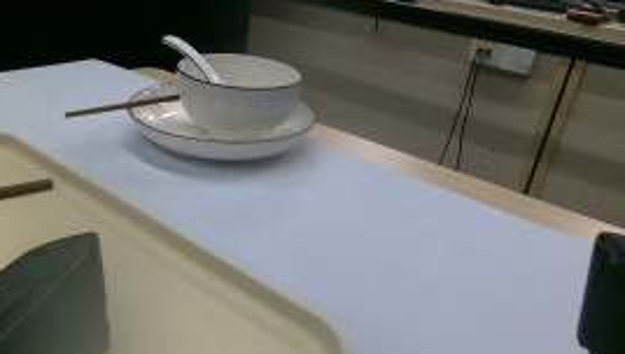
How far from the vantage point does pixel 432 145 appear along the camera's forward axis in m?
1.602

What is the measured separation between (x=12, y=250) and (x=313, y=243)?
0.190 meters

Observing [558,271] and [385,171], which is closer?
[558,271]

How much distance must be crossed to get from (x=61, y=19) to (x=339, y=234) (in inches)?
33.00

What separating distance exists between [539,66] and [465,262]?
1196mm

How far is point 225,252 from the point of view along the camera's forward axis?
0.329 meters

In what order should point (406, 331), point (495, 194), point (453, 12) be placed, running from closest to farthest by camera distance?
point (406, 331) < point (495, 194) < point (453, 12)

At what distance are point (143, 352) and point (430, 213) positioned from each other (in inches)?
9.98

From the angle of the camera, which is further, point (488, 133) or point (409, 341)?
point (488, 133)

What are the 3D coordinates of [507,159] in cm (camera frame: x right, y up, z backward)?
(56.6, 4.9, -149.8)

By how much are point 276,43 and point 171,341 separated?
1647mm

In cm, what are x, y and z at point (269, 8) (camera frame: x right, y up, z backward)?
(-14.8, 57.1, -176.8)

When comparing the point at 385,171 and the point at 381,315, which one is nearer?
the point at 381,315

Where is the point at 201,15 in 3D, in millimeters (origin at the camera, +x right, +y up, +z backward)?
(-271, 393, -1263)

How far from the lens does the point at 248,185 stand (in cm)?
42.0

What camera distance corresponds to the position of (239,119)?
44.0 centimetres

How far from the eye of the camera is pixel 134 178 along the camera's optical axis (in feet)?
1.340

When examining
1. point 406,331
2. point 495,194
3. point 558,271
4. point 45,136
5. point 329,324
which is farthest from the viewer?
point 495,194

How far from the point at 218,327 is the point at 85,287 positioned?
0.194 m

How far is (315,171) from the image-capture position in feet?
1.507

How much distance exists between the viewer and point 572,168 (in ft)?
4.653

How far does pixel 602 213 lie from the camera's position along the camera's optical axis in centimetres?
140.8

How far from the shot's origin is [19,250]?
0.298m
